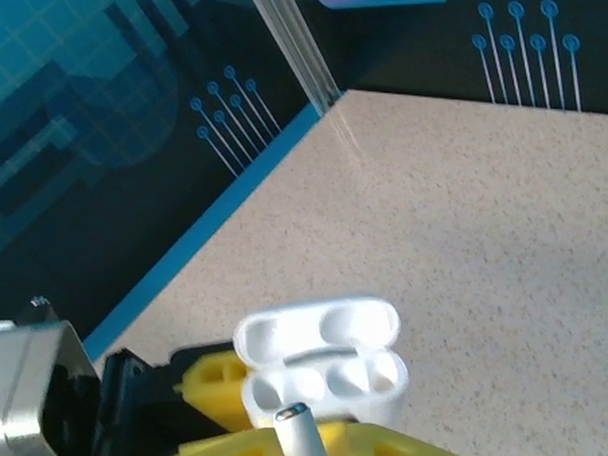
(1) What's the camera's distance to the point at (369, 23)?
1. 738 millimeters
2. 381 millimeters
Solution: 1. 738 millimeters
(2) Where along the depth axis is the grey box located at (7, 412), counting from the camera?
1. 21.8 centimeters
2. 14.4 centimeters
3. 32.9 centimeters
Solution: 2. 14.4 centimeters
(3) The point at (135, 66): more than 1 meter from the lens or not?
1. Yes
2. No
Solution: 2. No
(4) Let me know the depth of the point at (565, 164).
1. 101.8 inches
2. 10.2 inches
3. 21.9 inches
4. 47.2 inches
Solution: 3. 21.9 inches
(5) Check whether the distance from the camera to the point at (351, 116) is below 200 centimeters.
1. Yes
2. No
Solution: 1. Yes
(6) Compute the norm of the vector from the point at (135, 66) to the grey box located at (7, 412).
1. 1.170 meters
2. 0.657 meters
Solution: 2. 0.657 meters
